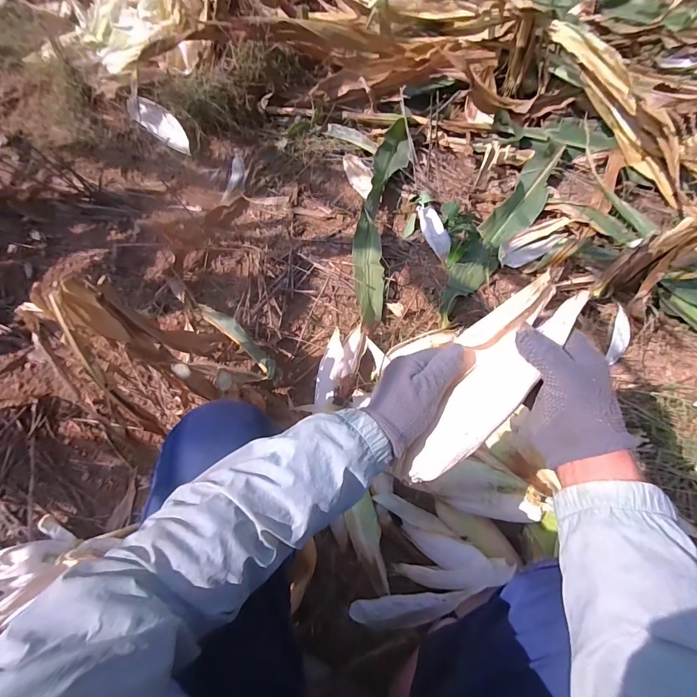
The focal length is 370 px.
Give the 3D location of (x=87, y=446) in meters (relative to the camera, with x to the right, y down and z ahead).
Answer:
(-0.518, 0.194, 0.740)

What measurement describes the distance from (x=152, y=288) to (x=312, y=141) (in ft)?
1.997

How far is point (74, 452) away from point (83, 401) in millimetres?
116

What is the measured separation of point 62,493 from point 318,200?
35.17 inches

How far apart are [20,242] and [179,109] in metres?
0.555

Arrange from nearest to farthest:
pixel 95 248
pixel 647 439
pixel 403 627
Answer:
pixel 403 627 → pixel 647 439 → pixel 95 248

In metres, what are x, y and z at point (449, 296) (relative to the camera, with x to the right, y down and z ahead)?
(0.235, -0.120, 0.857)

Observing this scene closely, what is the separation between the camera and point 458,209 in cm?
89.2

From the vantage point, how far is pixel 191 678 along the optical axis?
287 millimetres

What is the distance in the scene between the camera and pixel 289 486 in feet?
0.887

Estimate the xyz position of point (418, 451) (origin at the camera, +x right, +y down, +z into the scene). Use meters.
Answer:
(0.064, 0.094, 0.337)

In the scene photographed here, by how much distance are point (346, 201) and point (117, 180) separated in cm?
67.0

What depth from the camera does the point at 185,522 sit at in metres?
0.252

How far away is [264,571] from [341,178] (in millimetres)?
998

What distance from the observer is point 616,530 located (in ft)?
0.799

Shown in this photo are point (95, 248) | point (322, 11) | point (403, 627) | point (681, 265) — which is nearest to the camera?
point (403, 627)

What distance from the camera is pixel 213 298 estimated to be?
899 mm

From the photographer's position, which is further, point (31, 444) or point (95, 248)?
point (95, 248)

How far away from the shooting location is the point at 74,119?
111.8 cm

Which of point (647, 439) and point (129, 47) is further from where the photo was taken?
point (129, 47)

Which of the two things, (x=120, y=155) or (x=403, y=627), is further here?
(x=120, y=155)

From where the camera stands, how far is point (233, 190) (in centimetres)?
103.5

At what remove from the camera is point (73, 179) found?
999mm
